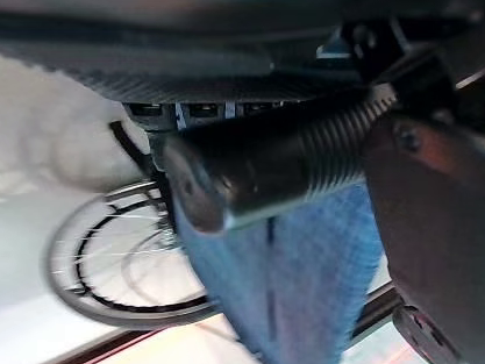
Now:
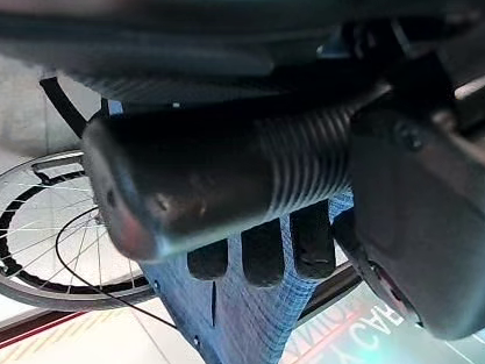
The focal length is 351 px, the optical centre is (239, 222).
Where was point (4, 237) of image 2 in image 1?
[84, 266]
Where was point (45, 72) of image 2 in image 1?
[111, 116]
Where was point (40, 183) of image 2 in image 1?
[110, 213]
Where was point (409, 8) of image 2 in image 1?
on the gripper
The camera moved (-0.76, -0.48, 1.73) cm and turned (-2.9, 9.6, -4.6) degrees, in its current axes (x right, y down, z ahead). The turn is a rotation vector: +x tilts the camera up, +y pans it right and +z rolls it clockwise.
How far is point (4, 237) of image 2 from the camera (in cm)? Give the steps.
Same point in image 1: (84, 266)
Lens distortion: small
Without the rotation = (84, 266) rotated by (2.9, -9.6, 4.6) degrees = (6, 235)
Parallax in x = 6 - 4 = 2 px, too small to triangulate
Estimated depth ≈ 73.0 cm
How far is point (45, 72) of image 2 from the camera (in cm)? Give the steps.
Same point in image 1: (111, 116)
Lens distortion: small
Without the rotation = (111, 116) rotated by (2.9, -9.6, 4.6) degrees = (47, 73)
Parallax in x = 47 - 45 = 2 px, too small to triangulate
Estimated depth ≈ 72.6 cm
